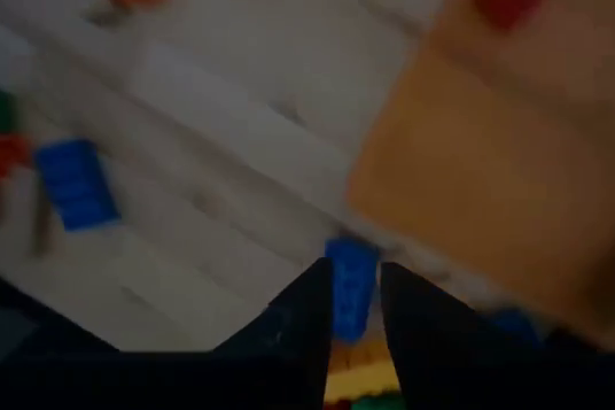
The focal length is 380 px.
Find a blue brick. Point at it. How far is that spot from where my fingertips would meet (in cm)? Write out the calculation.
Where the fingertips would meet: pixel (362, 272), depth ≈ 10.9 cm
Blue brick: pixel (356, 256), depth ≈ 25.1 cm
Ahead = object depth - fingertip depth = 25.1 - 10.9 = 14.2 cm
Right of the fingertips ≈ 1.0 cm
Down from the fingertips ≈ 1.3 cm
Distance = √(ahead² + right² + down²) = √(14.2² + 1.0² + 1.3²) = 14.3 cm
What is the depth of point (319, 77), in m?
0.252
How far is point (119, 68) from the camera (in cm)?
27.0
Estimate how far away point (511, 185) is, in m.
0.248
